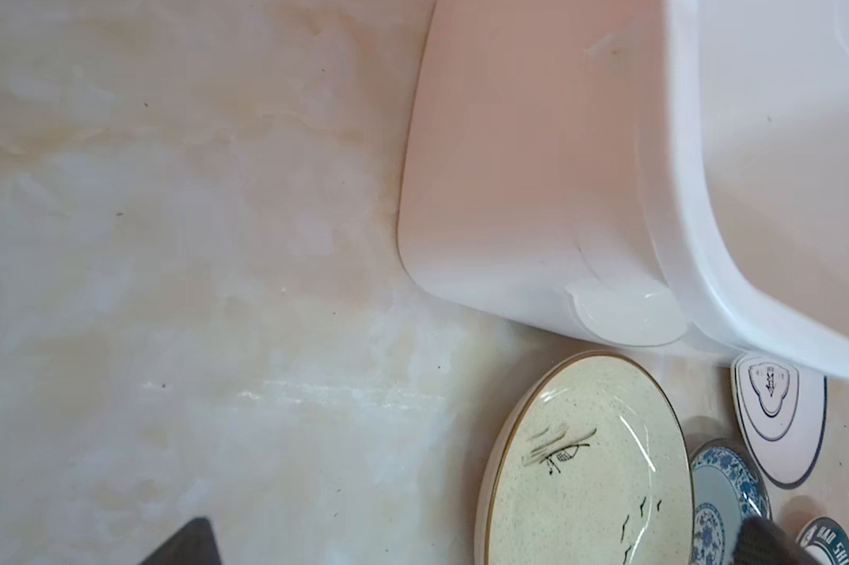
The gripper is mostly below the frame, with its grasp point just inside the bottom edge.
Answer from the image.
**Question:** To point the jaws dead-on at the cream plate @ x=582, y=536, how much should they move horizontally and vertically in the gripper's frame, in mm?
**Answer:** 62 millimeters right, 206 millimeters down.

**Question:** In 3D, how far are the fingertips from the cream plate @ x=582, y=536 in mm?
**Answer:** 261 millimeters.

